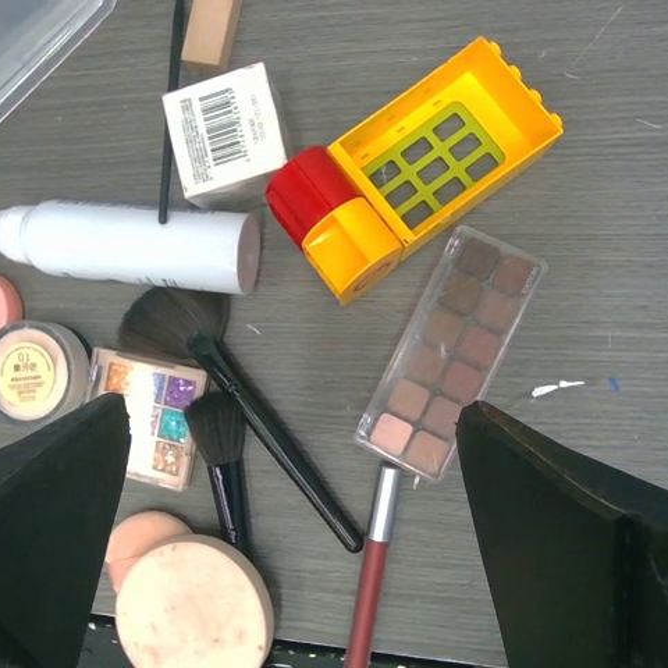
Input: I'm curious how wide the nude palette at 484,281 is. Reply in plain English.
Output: Approximately 5.1 centimetres.
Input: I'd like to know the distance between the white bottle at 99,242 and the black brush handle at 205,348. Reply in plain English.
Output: Around 8.1 centimetres.
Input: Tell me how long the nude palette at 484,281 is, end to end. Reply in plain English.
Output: About 12.9 centimetres, I think.
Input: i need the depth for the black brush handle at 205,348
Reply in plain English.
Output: The depth is 34.2 centimetres.
